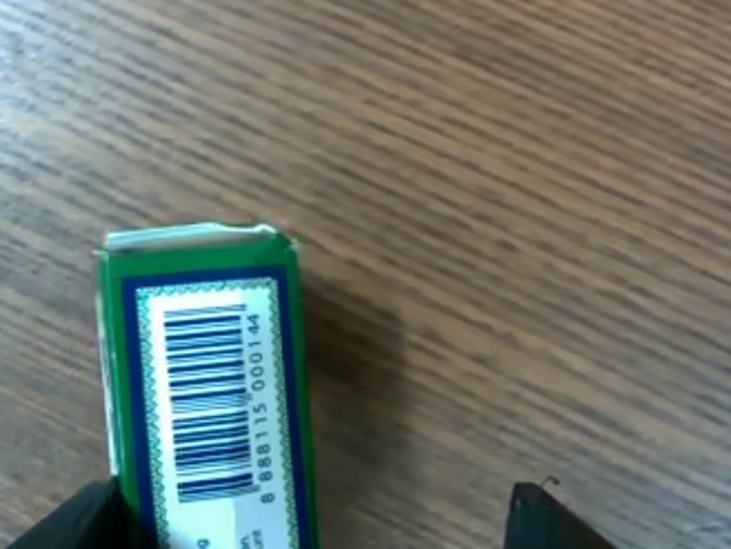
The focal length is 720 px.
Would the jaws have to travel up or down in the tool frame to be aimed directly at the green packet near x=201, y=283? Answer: Up
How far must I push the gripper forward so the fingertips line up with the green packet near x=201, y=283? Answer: Approx. 0.5 cm
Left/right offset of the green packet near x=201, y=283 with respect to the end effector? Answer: 1.3 cm left
